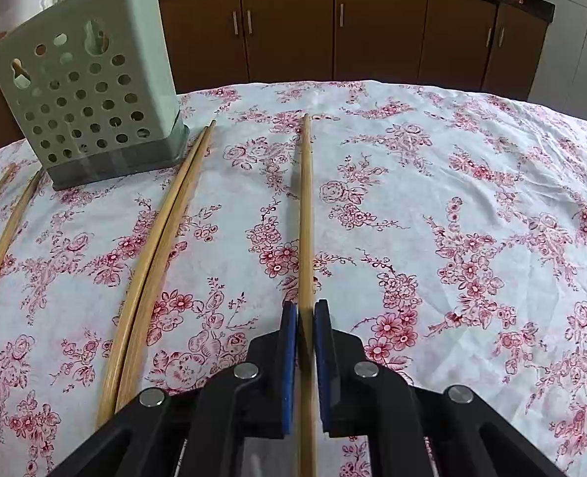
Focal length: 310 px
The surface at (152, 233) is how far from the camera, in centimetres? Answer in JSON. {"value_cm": 15.6}
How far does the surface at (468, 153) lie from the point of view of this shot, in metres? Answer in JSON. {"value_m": 0.207}
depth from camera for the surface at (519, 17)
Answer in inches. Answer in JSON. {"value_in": 33.3}
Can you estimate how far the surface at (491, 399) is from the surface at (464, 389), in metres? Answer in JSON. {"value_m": 0.059}
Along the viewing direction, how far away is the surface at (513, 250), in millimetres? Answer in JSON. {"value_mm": 143}
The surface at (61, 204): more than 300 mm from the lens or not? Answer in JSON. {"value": false}
